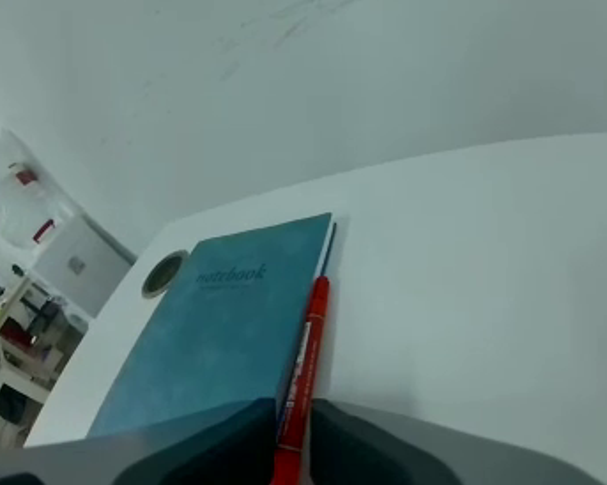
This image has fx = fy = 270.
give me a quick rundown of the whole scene A teal notebook lies on a white table with a red marker or pen along its right edge, right by the dark gripper fingers. A small round object sits just past the notebook, with a plain pale wall behind the table. Off to the left there's a cluttered part of the room with a white box-like unit and some red items.
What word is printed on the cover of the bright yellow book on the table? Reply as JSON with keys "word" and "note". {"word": "notebook", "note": "The cover is teal, not yellow."}
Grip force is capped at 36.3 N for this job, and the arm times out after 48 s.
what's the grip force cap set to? 36.3 N
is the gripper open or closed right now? Nearly closed, fingers at the red pen
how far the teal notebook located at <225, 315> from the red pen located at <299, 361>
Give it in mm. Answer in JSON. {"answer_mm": 65}
